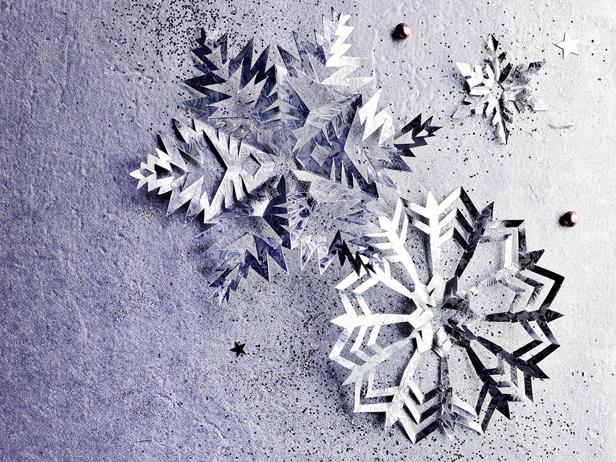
### How far away from the viewer does the small paper snowflake at x=446, y=317 sit?
Approximately 0.41 meters

### How far away from the viewer does the large white paper snowflake at x=281, y=153 sit?
Approximately 0.41 meters

### How far away from the viewer does point x=96, y=215 sit?
Approximately 0.41 meters

### How far away from the viewer does point x=385, y=302 sit?
Approximately 0.42 meters

### How far away from the viewer does point x=318, y=10 sit?
Approximately 0.41 meters

### How far away from the viewer does point x=368, y=181 sit?
Approximately 0.40 meters

